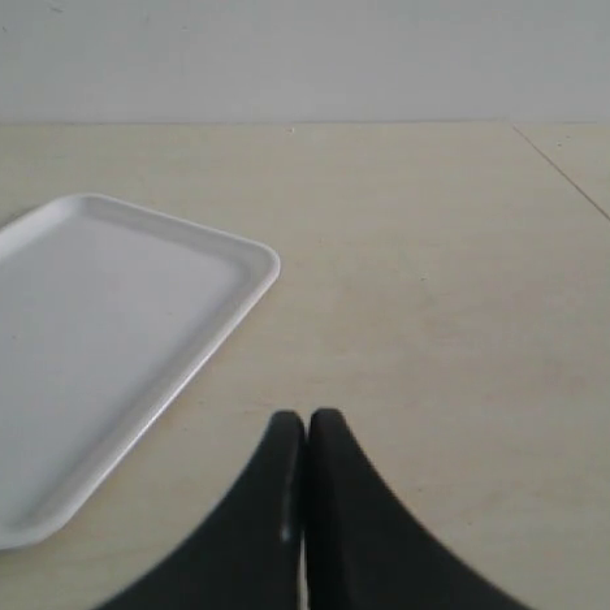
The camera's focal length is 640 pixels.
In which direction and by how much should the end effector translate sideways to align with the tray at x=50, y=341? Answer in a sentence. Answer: To line the gripper up with the tray at x=50, y=341, it needs to move 149 millimeters to the left.
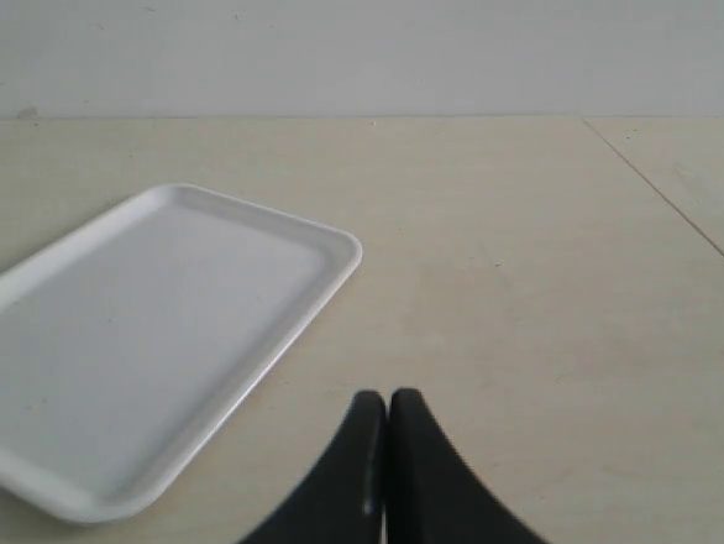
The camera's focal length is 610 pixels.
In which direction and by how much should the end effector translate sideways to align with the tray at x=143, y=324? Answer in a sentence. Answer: To line the gripper up with the tray at x=143, y=324, it needs to move 149 millimeters to the left.
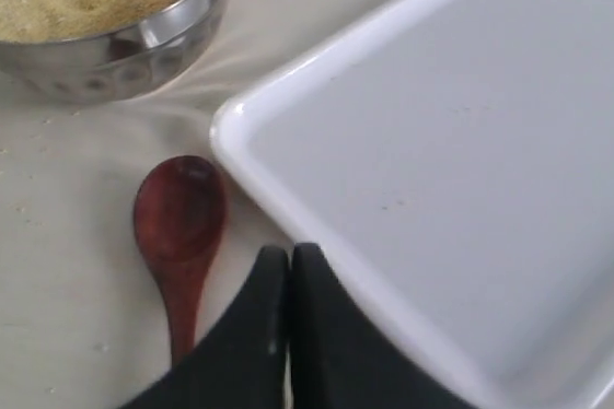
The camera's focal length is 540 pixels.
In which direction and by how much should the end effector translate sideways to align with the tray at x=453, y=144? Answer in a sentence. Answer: To line the gripper up with the tray at x=453, y=144, it needs to move 79 millimeters to the right.
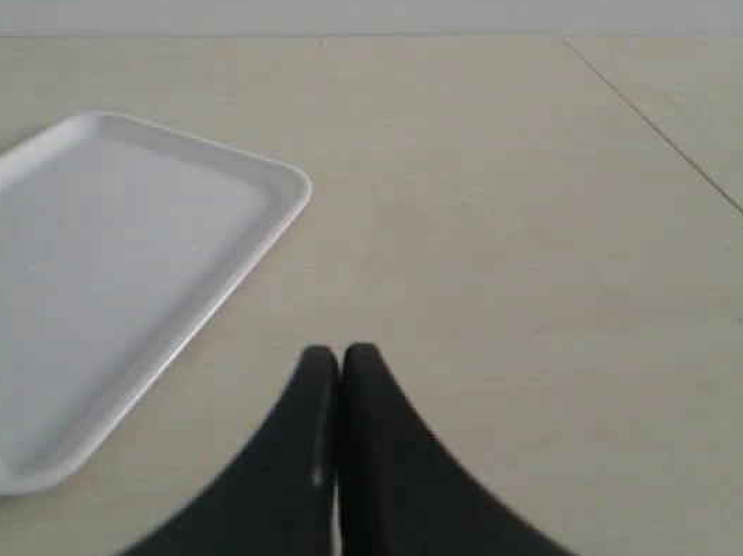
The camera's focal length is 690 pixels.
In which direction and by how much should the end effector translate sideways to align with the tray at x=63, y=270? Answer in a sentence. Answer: To line the gripper up with the tray at x=63, y=270, it needs to move 149 millimeters to the left.
